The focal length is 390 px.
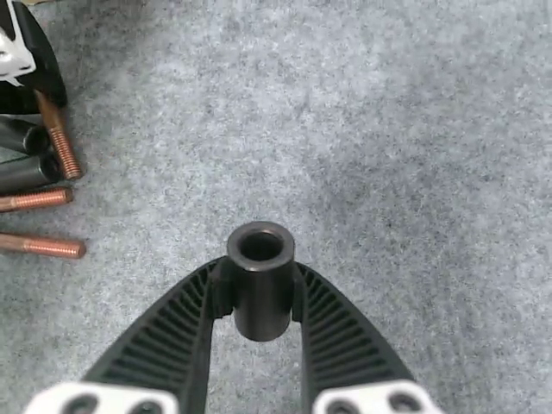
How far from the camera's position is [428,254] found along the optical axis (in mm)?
205

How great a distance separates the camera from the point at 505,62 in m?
0.217

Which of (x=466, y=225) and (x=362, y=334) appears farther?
(x=466, y=225)

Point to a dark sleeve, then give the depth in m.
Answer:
[260,292], 0.114 m

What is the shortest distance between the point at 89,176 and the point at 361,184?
15.5 centimetres

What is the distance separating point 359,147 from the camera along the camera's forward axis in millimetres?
216

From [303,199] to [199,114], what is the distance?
7.8cm

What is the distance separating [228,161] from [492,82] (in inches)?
6.00

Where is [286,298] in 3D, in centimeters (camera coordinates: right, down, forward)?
(0.1, 2.8, 12.1)

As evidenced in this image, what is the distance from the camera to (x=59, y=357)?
0.210 m

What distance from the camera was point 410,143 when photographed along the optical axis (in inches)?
8.43

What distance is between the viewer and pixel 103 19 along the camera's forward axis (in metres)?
0.239

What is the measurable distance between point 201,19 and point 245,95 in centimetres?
5.6

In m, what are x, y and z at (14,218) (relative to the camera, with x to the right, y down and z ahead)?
(-0.155, 0.006, 0.223)

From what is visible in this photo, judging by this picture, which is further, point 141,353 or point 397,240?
point 397,240

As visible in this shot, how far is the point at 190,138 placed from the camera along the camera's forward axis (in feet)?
0.734

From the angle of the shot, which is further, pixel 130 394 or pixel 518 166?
pixel 518 166

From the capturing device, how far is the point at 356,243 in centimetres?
20.8
